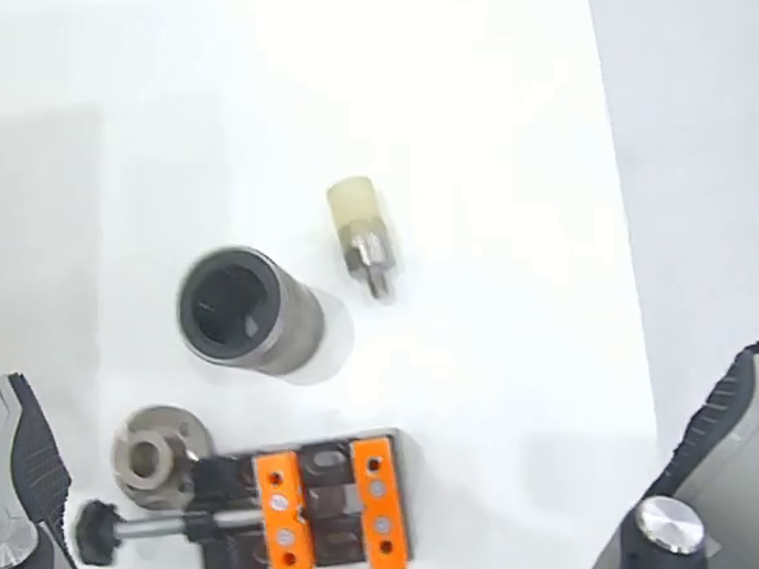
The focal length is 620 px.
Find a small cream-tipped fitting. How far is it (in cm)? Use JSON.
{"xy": [365, 235], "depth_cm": 30.5}
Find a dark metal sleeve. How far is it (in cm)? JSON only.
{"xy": [245, 308], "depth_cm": 28.6}
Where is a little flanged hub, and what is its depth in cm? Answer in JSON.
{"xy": [152, 458], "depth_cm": 32.2}
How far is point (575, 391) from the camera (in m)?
0.295
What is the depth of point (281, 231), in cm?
33.6
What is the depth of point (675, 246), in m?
0.874
